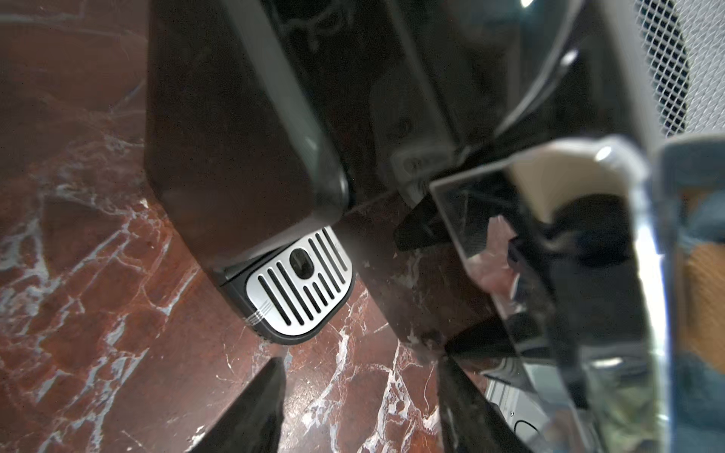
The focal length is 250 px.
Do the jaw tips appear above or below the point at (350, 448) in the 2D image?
Above.
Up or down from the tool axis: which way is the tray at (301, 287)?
Down.
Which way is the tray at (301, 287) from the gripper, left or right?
Left.
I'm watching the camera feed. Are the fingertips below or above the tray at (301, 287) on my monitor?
Below.
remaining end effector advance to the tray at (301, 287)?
11.6cm.
